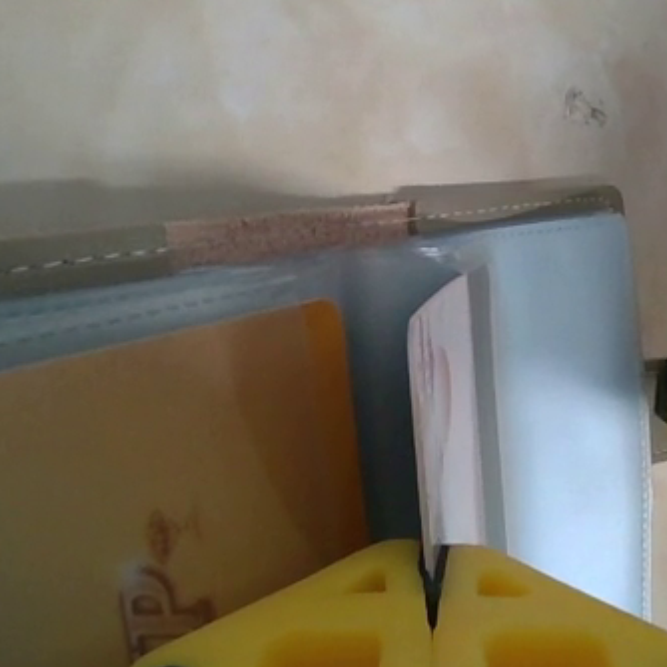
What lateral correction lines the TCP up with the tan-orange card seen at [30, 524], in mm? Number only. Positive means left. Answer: +39
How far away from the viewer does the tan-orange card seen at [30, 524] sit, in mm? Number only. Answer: 75
